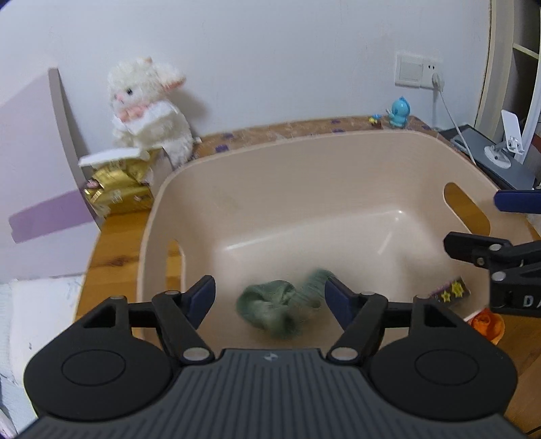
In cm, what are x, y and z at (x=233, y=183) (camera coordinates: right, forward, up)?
(-3.8, 25.3, 3.7)

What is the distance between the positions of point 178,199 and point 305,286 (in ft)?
0.50

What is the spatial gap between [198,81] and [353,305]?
0.52 m

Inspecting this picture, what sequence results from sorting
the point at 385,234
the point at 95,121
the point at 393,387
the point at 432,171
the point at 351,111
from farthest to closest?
the point at 351,111 → the point at 95,121 → the point at 385,234 → the point at 432,171 → the point at 393,387

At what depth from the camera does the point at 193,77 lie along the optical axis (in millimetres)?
449

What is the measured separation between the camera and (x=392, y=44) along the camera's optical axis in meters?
0.44

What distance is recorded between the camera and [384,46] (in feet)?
1.46

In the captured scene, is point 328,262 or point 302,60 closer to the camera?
point 328,262

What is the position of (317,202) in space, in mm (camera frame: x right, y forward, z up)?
(54, 293, 20)

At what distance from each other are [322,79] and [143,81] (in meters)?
0.38

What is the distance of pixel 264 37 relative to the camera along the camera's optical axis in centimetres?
41.4

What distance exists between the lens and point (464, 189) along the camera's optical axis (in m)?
0.21

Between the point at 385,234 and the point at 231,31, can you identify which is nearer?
the point at 385,234

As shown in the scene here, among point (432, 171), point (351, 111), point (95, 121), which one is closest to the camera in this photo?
point (432, 171)

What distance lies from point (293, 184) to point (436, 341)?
0.745ft

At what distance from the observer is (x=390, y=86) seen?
0.52 m

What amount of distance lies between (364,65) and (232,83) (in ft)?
1.01

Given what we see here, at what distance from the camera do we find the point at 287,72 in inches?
18.73

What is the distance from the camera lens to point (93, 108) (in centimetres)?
42.6

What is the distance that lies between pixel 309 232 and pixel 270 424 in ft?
0.90

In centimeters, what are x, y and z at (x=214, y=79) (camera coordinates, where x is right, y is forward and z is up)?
(-11.9, 46.1, 29.3)

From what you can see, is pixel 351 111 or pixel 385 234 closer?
pixel 385 234

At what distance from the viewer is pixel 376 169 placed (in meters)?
0.28
